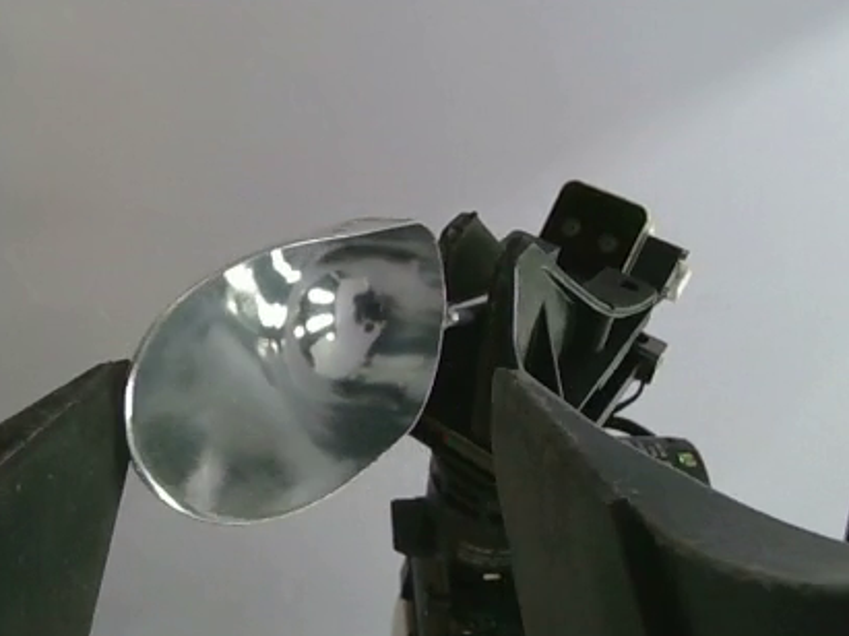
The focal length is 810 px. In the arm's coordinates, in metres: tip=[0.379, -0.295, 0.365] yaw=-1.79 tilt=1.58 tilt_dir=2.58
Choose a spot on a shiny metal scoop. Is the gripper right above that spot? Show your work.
Shiny metal scoop: at (288, 370)
Going straight down, the gripper lands at: (192, 375)
Error right in the picture ≈ -0.020 m (as if seen from straight overhead; perspective puts the point's pixel right of the landing spot)
Error up in the picture ≈ -0.007 m
Picture right, in the arm's axes = (cos(yaw), sin(yaw)) = (cos(-1.79), sin(-1.79)) = (-0.217, -0.976)
Picture up, in the arm's axes = (-sin(yaw), cos(yaw)) = (0.976, -0.217)
Move = error right × picture right + error up × picture up = -0.020 × (-0.217, -0.976) + (-0.007) × (0.976, -0.217) = (-0.002, 0.021) m
Target = tip + move = (0.379, -0.295) + (-0.002, 0.021) = (0.377, -0.274) m
Distance to move = √((-0.002)² + 0.021²) = 0.021 m
Lined up (within 0.02 m)? 0.021 ≥ 0.02, so no
